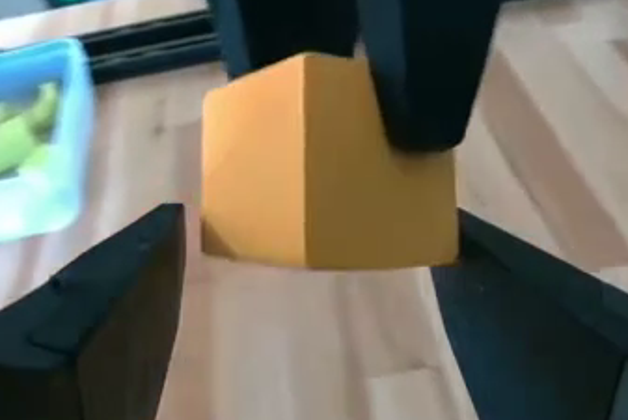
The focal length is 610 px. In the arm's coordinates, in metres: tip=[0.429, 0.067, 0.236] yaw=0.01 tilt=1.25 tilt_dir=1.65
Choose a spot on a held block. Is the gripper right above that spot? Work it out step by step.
Held block: pixel (325, 163)
Where the gripper would land: (316, 236)
Gap right in the picture ≈ 0.005 m
Gap up in the picture ≈ -0.010 m (as if seen from straight overhead; perspective puts the point's pixel above the landing spot)
Picture right, in the arm's axes = (cos(yaw), sin(yaw)) = (cos(0.01), sin(0.01)) = (1.000, 0.010)
Picture up, in the arm's axes = (-sin(yaw), cos(yaw)) = (-0.010, 1.000)
Move = gap right × picture right + gap up × picture up = 0.005 × (1.000, 0.010) + (-0.010) × (-0.010, 1.000) = (0.005, -0.010) m
Goal = tip + move = (0.429, 0.067) + (0.005, -0.010) = (0.434, 0.057) m
Length of the move = √(0.005² + (-0.010)²) = 0.011 m
Lined up (within 0.02 m)? 0.011 < 0.02, so yes
